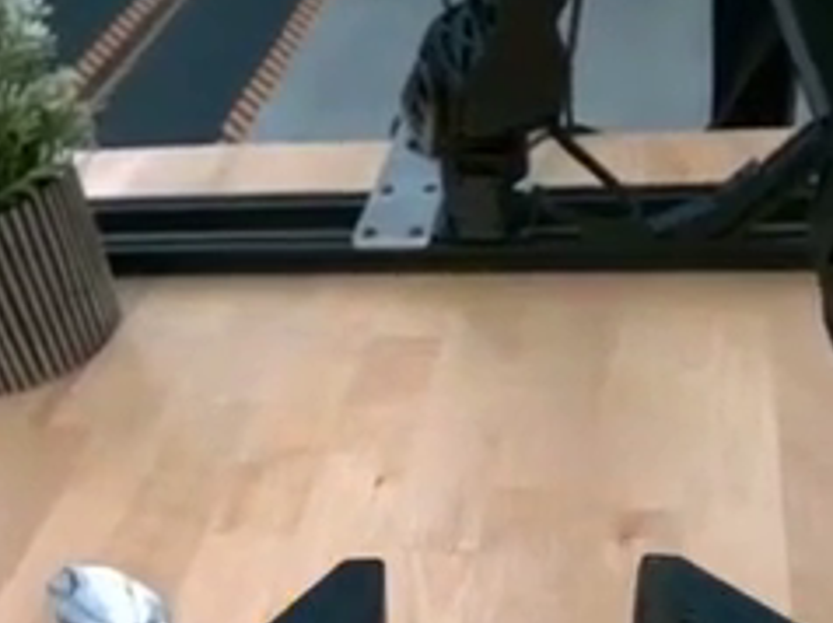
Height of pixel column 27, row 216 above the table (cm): 10.5
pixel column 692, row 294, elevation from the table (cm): 0.0
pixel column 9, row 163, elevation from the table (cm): 13.8
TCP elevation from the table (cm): 31.5
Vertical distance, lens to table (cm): 40.2
